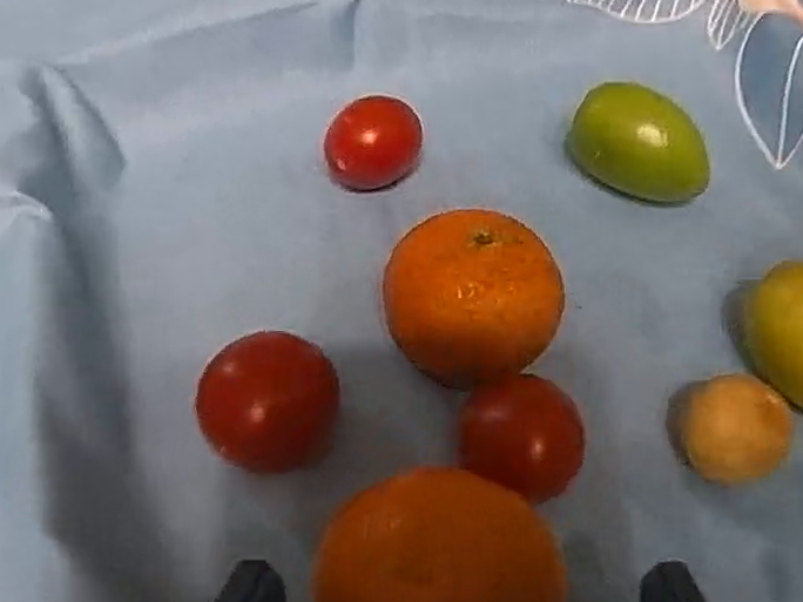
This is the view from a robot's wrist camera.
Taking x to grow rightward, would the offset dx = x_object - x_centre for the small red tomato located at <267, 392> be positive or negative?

Negative.

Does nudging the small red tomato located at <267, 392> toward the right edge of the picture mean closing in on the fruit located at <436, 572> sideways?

Yes.

